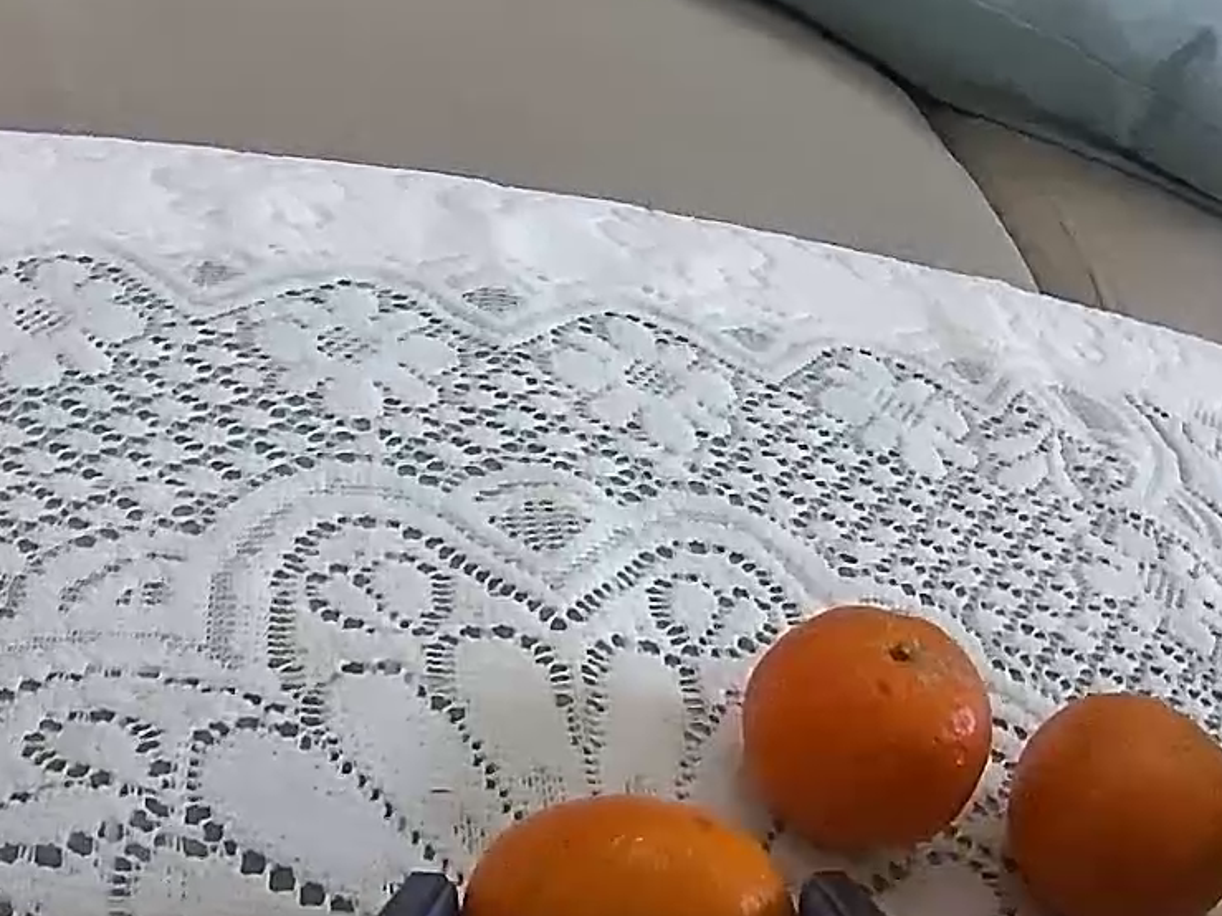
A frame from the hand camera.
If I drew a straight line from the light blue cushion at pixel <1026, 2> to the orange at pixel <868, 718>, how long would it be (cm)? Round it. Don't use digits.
Fifty-three centimetres.
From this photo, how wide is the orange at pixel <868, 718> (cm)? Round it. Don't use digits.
Four centimetres.
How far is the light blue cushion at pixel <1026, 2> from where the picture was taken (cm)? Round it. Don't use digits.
Fifty-seven centimetres.
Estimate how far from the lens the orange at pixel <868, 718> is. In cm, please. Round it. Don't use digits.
Twenty centimetres.
